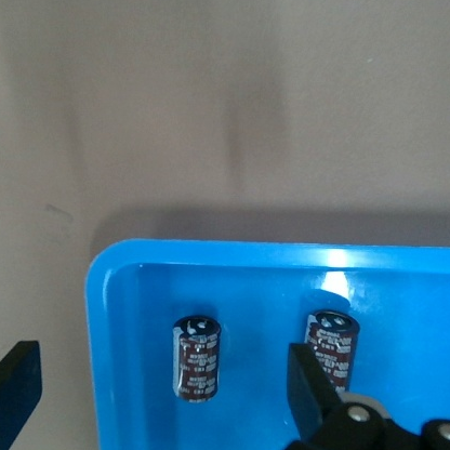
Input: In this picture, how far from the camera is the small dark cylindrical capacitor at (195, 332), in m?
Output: 0.256 metres.
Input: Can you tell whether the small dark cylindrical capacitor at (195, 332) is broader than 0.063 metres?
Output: No.
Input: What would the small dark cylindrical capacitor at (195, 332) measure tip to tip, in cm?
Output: 5.2 centimetres.
